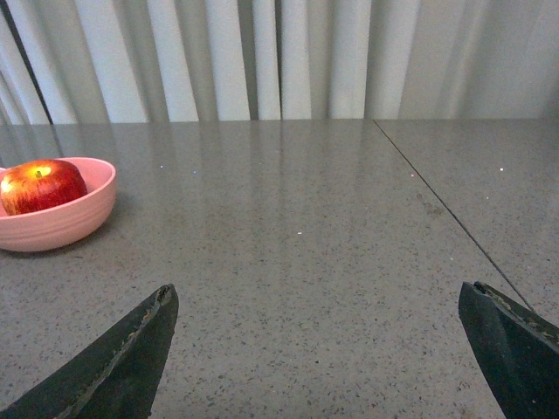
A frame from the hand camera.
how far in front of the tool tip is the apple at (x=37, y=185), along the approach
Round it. about 20 centimeters
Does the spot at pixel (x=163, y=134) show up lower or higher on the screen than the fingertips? higher
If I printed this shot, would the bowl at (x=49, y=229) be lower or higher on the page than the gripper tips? higher
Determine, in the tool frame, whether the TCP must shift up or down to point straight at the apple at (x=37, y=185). down
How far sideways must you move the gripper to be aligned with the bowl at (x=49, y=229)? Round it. left 20 centimeters
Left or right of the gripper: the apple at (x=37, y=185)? left
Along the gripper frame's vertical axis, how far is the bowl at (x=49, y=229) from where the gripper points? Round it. down 9 centimeters
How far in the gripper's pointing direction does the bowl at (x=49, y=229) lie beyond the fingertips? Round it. about 17 centimeters
